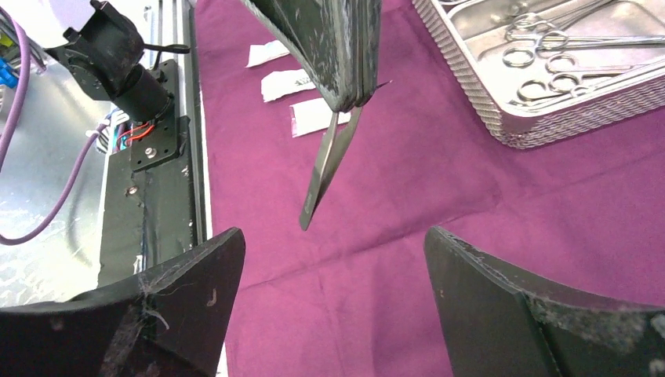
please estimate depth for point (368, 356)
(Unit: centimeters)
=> 27.7 cm
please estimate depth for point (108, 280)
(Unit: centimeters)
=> 37.6 cm
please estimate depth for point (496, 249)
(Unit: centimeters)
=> 28.9 cm
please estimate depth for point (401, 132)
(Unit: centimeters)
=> 36.9 cm
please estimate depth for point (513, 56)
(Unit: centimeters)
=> 37.1 cm
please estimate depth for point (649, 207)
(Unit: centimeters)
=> 27.4 cm
